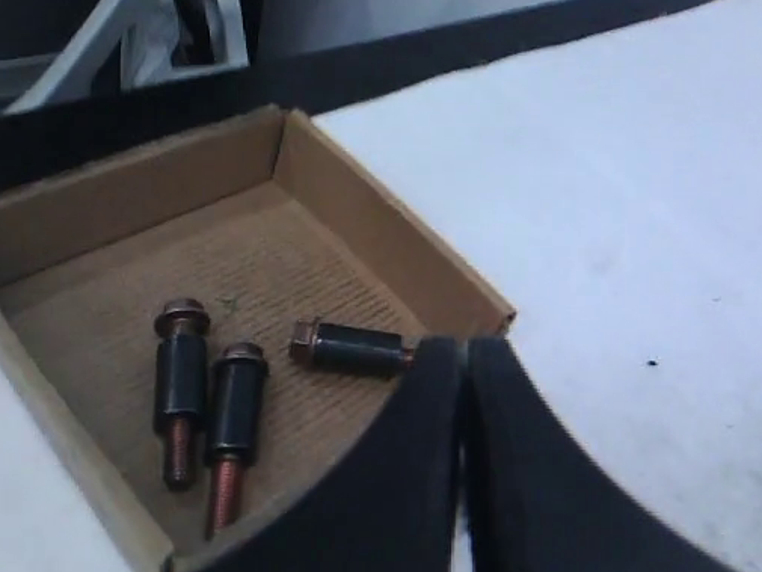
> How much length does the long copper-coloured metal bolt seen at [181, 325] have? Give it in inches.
2.8 inches
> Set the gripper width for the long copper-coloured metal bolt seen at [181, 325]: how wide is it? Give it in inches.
0.7 inches
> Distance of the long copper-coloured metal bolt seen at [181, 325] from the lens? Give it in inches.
11.2 inches
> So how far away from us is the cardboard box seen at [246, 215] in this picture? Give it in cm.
35.5 centimetres
